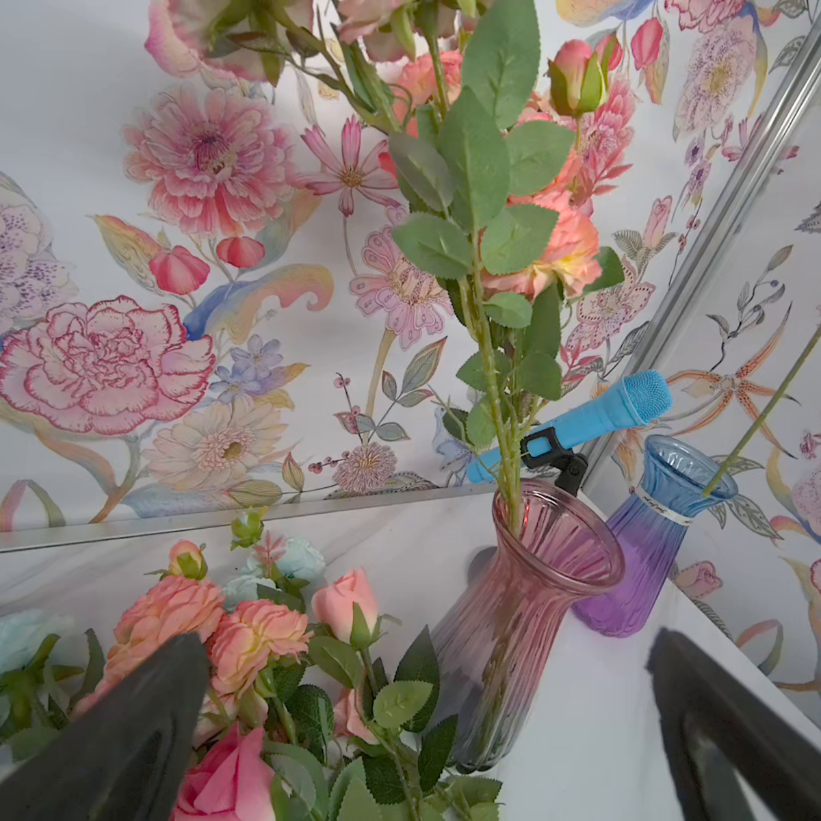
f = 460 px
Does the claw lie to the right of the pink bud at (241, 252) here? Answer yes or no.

yes

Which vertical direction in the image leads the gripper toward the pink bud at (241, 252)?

up

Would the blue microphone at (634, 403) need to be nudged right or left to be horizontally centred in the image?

left

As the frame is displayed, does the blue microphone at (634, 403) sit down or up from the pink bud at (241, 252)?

down

